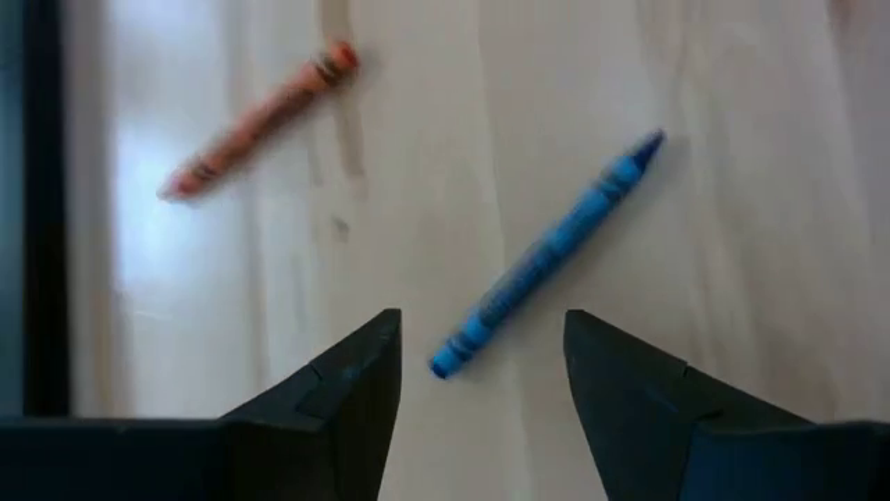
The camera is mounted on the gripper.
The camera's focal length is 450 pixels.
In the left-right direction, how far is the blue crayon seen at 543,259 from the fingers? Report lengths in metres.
right 0.017 m
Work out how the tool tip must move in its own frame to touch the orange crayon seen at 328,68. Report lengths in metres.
left 0.052 m, up 0.063 m and forward 0.072 m
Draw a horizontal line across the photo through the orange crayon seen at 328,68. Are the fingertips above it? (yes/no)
no
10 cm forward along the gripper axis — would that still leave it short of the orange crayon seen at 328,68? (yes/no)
no
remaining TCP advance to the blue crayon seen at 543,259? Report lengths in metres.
0.024 m
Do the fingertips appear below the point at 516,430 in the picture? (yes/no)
no
